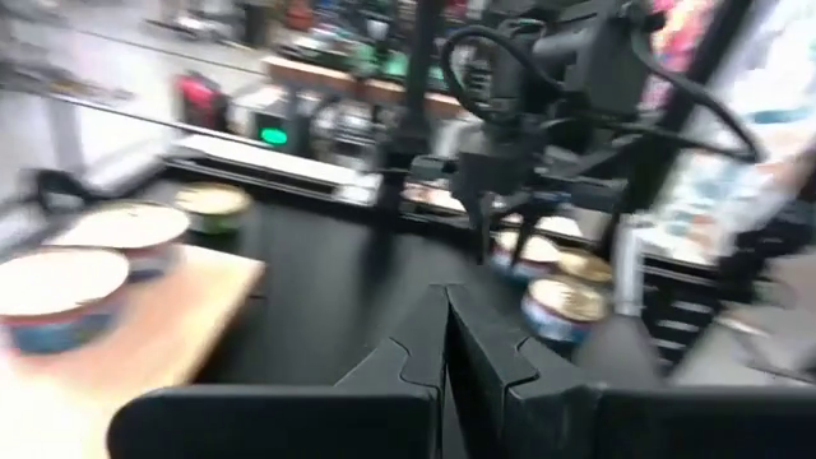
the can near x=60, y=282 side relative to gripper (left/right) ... Left
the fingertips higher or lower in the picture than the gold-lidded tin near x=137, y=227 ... Lower
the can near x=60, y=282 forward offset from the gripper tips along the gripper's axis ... 18.5 centimetres
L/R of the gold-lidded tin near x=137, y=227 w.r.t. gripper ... Left
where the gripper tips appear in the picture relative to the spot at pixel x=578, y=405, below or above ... Above
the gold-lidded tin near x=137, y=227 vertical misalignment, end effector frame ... Down by 7.0 centimetres
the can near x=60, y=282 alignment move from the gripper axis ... Left by 28.0 centimetres; down by 8.7 centimetres
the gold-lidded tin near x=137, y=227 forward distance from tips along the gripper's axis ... 26.5 centimetres
